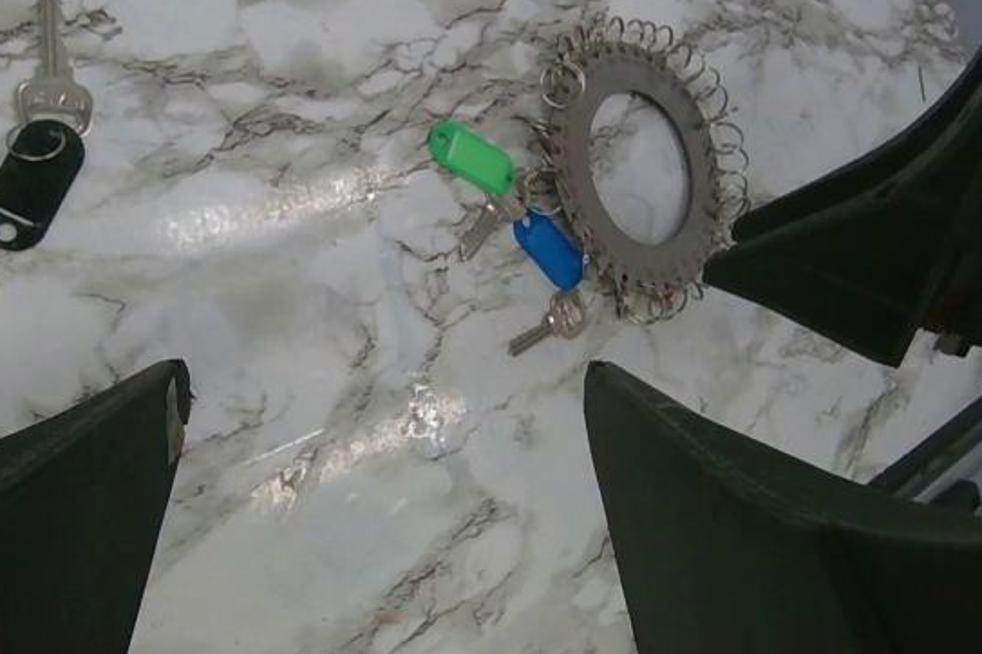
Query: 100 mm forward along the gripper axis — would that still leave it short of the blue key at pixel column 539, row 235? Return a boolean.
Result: true
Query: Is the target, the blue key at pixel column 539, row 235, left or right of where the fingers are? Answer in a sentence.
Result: The blue key at pixel column 539, row 235 lies to the gripper's right.
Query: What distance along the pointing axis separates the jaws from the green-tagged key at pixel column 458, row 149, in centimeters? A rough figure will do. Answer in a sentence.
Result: Along the tool axis, the green-tagged key at pixel column 458, row 149 sits beyond the tool tip by 18 cm.
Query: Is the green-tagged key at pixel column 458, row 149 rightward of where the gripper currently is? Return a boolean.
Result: true
